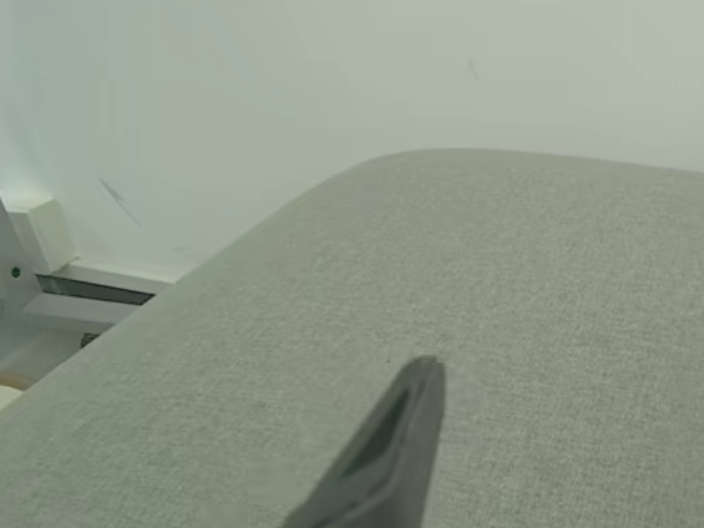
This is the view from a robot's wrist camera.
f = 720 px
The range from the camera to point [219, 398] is 320mm.
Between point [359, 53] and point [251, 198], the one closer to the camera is point [359, 53].
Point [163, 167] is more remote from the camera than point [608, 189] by 498mm.
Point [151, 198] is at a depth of 973mm.
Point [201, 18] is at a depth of 825mm.
